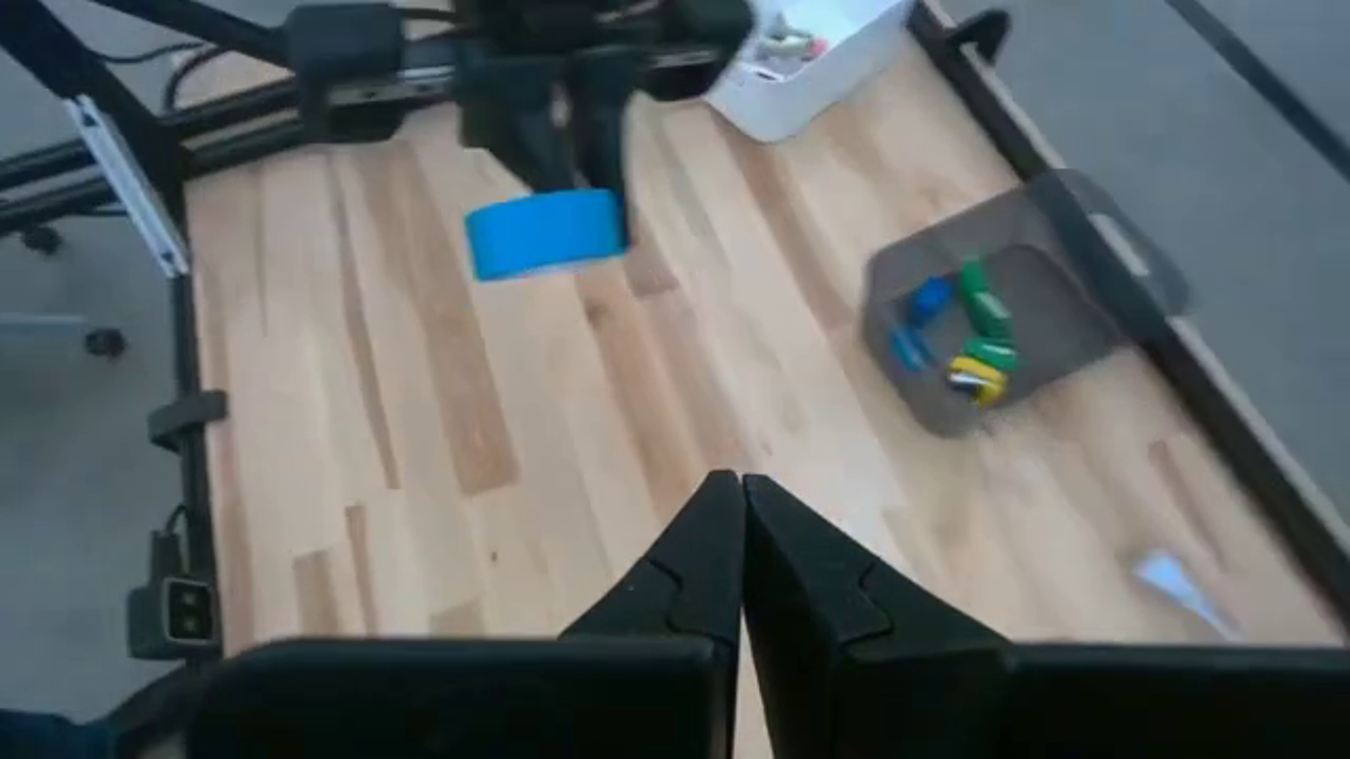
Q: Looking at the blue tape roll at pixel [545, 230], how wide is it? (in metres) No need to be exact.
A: My estimate is 0.03 metres.
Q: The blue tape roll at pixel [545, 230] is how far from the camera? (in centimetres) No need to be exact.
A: Somewhere near 25 centimetres.
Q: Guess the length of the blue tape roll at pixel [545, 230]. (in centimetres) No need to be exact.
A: around 6 centimetres
